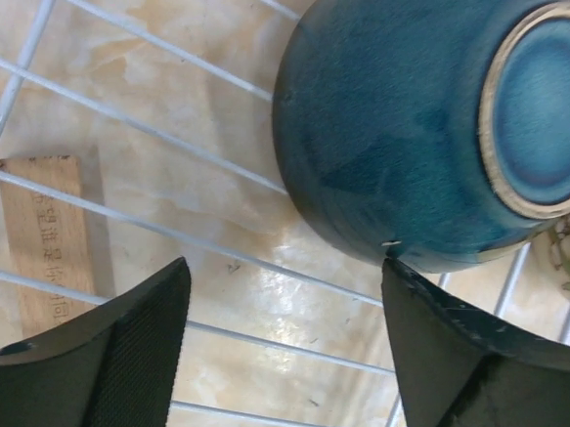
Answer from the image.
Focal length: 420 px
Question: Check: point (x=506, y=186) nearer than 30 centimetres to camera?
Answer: yes

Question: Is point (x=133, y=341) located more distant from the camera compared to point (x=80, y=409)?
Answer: yes

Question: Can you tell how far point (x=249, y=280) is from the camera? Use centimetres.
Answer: 19.0

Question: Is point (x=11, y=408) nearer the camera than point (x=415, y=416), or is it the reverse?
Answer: point (x=11, y=408)

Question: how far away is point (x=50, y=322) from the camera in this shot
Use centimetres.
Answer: 15.1

